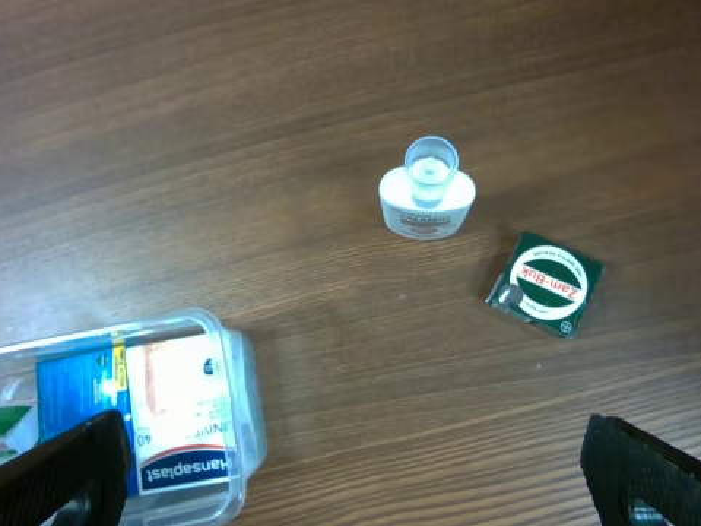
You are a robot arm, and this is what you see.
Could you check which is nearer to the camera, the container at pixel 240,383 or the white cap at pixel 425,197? the white cap
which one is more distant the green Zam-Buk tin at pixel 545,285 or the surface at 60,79 the surface at 60,79
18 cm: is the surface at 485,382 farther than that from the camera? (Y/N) Y
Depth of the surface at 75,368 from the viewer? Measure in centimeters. 37.4 cm
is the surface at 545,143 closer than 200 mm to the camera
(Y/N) N
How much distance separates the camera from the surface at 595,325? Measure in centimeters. 36.9 cm
